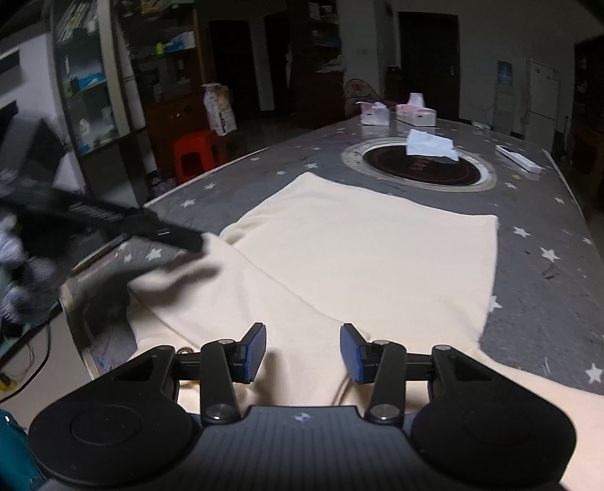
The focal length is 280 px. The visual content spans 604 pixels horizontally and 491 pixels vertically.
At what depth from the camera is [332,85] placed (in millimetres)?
3495

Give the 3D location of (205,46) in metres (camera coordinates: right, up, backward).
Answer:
(-0.866, 1.929, -1.846)

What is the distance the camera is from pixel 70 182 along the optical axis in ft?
4.370

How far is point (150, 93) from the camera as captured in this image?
1.711m

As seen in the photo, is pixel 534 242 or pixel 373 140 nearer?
pixel 534 242

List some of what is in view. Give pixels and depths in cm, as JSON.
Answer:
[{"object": "cream garment", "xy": [350, 257], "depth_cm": 26.0}, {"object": "table", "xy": [535, 298], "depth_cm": 19.7}, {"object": "white tissue", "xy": [430, 145], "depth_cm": 55.5}, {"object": "round dark hob", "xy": [419, 166], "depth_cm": 47.2}]

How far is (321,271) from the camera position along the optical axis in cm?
24.9

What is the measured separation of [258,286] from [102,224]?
0.132 m

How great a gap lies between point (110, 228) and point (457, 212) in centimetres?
37.1

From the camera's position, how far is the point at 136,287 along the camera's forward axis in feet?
0.764

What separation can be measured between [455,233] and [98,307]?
39.3cm

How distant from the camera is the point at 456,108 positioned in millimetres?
3609

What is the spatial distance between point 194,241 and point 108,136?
5.606ft

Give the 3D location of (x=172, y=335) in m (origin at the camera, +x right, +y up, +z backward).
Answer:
(-0.100, -0.056, -0.195)

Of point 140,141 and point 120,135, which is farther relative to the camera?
point 140,141

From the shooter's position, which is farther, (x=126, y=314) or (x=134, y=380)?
(x=126, y=314)

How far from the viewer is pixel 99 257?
1.044 feet

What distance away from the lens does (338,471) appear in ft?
0.123
